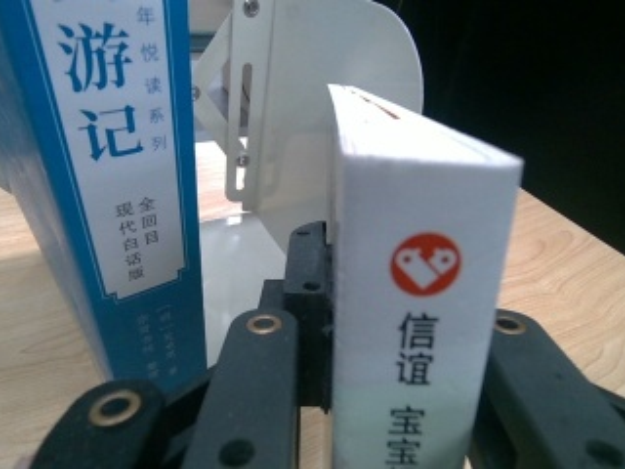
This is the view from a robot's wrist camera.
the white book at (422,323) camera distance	2.2 in
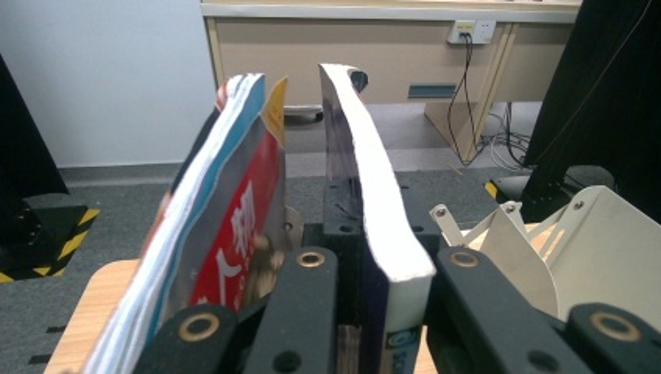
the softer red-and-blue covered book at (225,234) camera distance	4.7 in
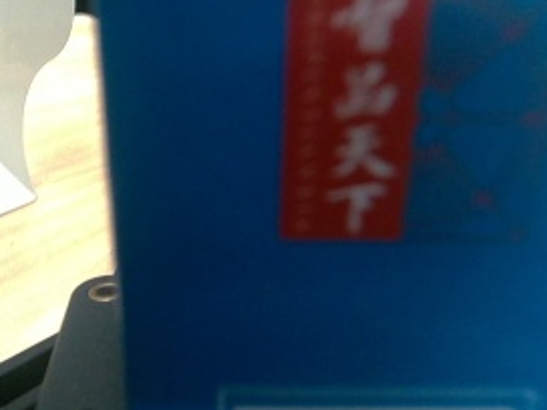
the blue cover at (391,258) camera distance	1.8 in
